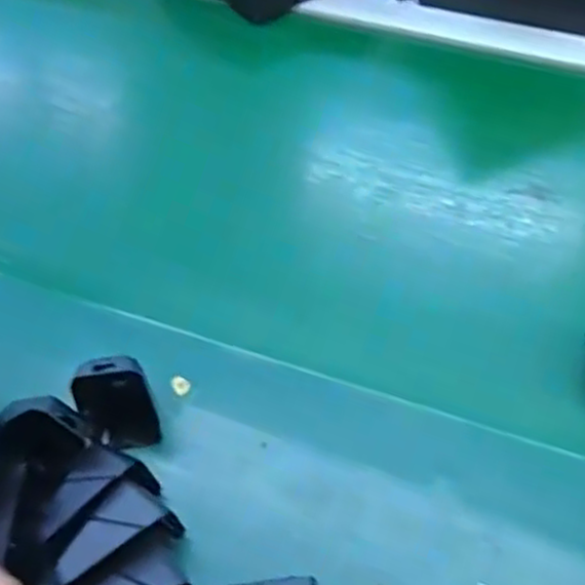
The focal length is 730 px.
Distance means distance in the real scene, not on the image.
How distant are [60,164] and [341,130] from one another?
1.145 feet

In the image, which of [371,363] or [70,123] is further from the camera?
[371,363]

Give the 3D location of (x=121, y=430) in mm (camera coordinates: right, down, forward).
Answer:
(-107, 86, 465)

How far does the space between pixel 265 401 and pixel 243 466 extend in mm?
54

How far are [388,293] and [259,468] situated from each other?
1.672 ft

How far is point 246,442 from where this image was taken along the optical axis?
467 millimetres

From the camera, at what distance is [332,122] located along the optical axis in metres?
0.918

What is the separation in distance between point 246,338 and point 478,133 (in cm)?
39.5

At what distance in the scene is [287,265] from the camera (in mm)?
919

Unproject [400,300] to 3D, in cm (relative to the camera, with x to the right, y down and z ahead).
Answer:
(13.8, 0.9, 93.5)

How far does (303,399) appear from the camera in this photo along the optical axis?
1.651 ft

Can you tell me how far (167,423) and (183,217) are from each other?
1.366ft

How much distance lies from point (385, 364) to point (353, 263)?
0.448 ft

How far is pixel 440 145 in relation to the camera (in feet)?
3.085

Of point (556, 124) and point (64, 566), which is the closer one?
point (64, 566)

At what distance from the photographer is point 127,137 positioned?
81.0 centimetres

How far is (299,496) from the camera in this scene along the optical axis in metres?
0.445

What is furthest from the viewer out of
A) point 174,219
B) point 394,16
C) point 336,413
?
point 174,219

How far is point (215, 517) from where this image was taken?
439 millimetres

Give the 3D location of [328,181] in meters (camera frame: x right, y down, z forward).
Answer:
(0.046, -0.141, 0.915)

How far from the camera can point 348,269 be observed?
0.929 metres

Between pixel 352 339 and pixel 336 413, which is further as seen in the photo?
pixel 352 339

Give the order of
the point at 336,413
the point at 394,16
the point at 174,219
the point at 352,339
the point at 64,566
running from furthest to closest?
the point at 352,339 > the point at 174,219 > the point at 394,16 > the point at 336,413 > the point at 64,566
